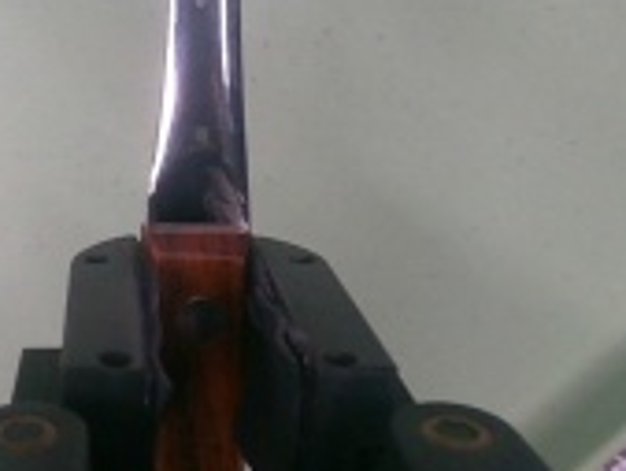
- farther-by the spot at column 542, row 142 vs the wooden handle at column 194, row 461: 6.5 centimeters
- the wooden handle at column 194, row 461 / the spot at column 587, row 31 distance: 10.8 centimeters
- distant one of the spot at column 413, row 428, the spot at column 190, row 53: the spot at column 190, row 53
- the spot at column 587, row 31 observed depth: 15.7 centimeters
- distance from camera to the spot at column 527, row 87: 15.7 centimeters
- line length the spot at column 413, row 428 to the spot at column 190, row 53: 5.1 centimeters
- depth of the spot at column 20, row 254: 15.0 centimeters
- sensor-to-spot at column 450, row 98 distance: 15.6 centimeters
